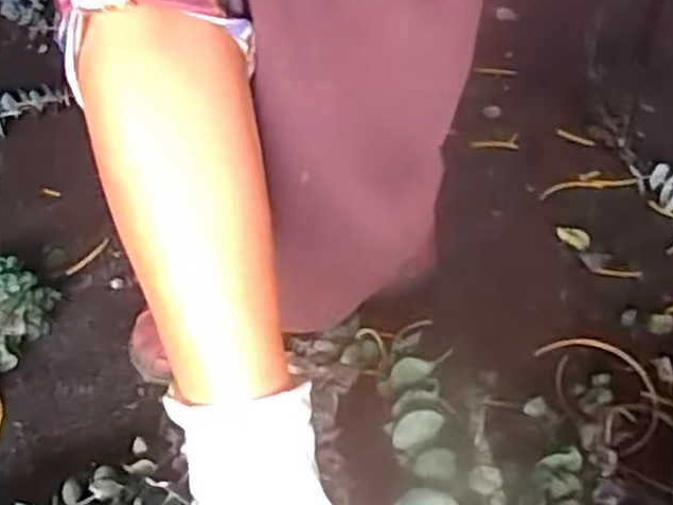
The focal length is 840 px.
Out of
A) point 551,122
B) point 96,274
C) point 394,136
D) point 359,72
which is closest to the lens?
point 359,72

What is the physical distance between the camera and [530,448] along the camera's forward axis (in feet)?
1.633

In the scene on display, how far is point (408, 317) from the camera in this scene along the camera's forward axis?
0.599m

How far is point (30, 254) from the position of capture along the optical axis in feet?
2.077

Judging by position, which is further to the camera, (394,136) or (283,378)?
(394,136)

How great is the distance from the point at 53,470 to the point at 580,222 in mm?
427

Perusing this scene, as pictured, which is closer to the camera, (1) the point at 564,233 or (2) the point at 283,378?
(2) the point at 283,378

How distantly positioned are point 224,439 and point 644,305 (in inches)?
14.68

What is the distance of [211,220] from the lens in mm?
331

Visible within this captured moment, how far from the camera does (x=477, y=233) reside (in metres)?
0.659

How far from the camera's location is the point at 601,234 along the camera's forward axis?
65.7cm

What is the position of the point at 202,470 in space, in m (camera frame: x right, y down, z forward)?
(-0.059, 0.096, 0.364)

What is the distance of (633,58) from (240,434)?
0.565 m

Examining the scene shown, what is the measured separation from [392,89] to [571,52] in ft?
1.403

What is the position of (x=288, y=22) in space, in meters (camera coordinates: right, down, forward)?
(-0.020, -0.094, 0.340)

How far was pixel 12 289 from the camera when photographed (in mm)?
580

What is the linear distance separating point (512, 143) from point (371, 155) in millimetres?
324

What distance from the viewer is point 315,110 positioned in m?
0.377

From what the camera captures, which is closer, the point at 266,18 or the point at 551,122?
the point at 266,18

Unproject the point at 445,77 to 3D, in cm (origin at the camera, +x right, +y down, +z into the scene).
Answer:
(5.0, -8.1, 39.8)

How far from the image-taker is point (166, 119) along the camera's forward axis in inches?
12.54

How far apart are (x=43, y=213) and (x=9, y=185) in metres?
0.056

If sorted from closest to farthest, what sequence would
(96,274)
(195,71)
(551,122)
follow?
(195,71) < (96,274) < (551,122)
